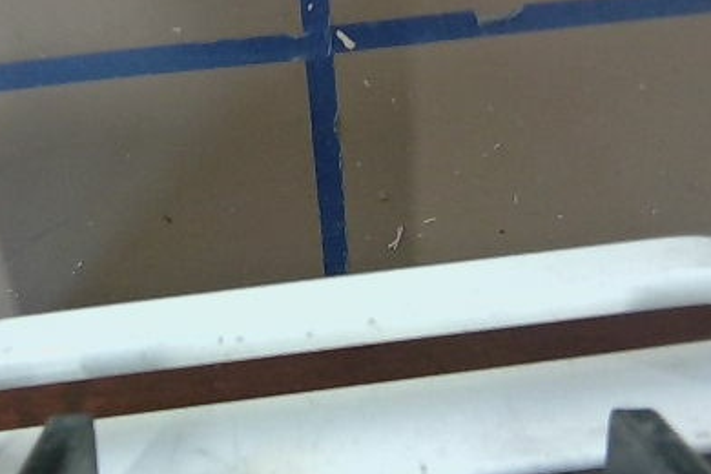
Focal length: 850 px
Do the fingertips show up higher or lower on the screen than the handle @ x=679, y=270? In the picture, the fingertips appear lower than the handle @ x=679, y=270.
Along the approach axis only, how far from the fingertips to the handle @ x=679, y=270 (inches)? Roughly 1.0 in ahead of the tips.
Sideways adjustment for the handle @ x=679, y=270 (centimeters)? 6.9 cm right.
